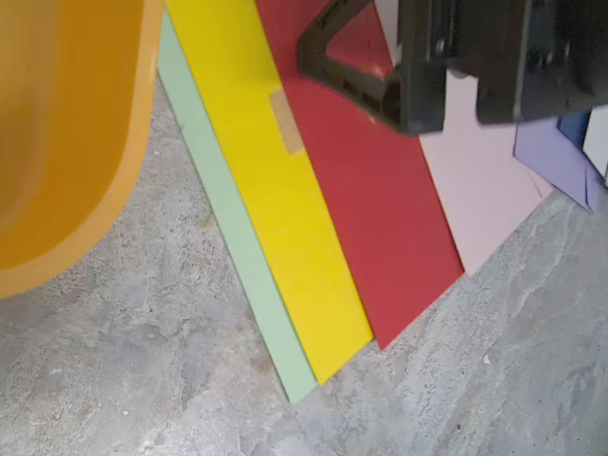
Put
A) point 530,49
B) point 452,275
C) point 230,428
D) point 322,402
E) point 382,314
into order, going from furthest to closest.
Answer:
point 452,275, point 382,314, point 322,402, point 230,428, point 530,49

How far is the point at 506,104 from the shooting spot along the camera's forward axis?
0.620 feet

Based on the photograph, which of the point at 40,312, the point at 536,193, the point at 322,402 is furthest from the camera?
the point at 536,193

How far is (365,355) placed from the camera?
266mm

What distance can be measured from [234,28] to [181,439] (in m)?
0.163

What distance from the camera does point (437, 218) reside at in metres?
0.307

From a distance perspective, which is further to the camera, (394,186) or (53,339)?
(394,186)

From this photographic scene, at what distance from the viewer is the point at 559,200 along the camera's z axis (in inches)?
15.40

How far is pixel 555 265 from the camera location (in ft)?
1.266

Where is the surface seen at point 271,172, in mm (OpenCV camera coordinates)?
(-17, -22, 234)

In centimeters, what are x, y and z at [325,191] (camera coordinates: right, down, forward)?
(0.7, -1.5, 25.4)

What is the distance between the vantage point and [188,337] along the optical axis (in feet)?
0.657

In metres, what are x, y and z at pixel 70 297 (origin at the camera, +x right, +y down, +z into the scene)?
(-0.085, 0.023, 0.170)

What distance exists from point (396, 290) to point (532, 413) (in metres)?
0.156

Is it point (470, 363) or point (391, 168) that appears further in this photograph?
point (470, 363)

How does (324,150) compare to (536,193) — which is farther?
(536,193)

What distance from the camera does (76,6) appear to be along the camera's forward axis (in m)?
0.172

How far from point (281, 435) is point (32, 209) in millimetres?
144

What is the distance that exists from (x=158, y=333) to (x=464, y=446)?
21.4 cm

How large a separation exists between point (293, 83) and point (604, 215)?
292mm

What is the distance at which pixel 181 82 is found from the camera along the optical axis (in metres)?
0.206

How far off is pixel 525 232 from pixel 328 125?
0.174 meters

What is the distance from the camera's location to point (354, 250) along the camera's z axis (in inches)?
10.39
